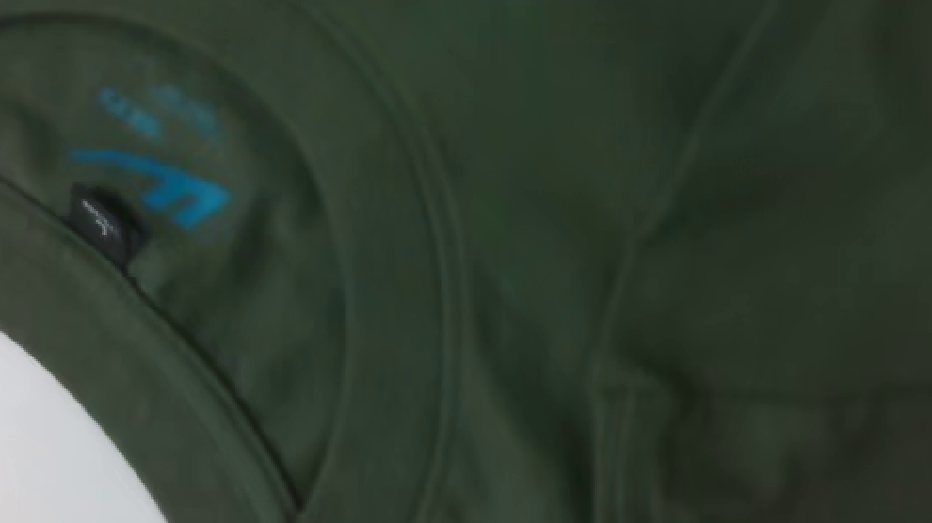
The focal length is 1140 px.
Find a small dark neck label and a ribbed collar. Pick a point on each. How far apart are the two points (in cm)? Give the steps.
Small dark neck label: pixel (108, 224), depth ~ 24.0 cm
Ribbed collar: pixel (385, 328), depth ~ 22.9 cm
Difference across the image ~ 6.2 cm
Depth difference = 24.0 - 22.9 = 1.1 cm
Straight-line distance = sqrt(difference across the image**2 + depth difference**2) = sqrt(6.2**2 + 1.1**2) = 6.3 cm
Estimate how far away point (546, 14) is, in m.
0.225
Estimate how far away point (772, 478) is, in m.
0.212
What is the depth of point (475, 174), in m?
0.227
